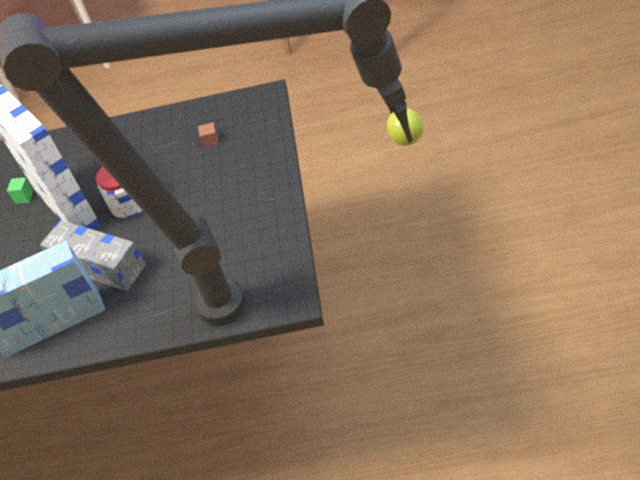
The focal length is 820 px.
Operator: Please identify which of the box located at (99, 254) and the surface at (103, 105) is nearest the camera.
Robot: box located at (99, 254)
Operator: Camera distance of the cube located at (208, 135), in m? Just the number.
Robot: 1.85
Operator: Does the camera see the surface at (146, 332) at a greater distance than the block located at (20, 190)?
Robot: No
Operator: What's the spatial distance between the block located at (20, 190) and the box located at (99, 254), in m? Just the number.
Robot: 0.35
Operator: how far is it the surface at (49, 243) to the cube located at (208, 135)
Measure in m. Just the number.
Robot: 0.43
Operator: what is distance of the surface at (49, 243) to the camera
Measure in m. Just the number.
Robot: 1.65
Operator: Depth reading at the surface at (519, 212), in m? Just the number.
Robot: 2.45
